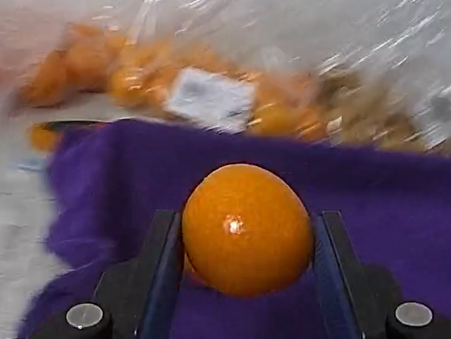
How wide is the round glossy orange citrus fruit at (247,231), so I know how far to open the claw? 1.2 inches
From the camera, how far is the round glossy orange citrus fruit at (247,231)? 4.3 inches
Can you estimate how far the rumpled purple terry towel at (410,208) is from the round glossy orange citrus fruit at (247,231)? 8.9 inches
